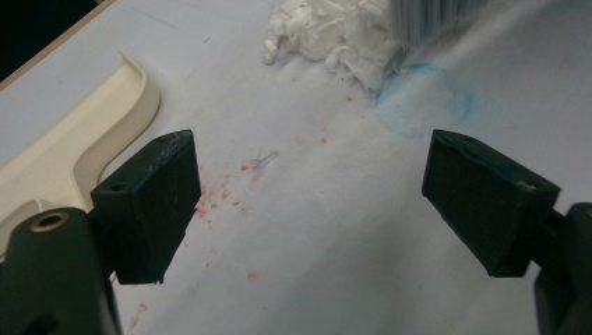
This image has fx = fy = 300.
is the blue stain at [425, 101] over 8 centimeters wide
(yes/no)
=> no
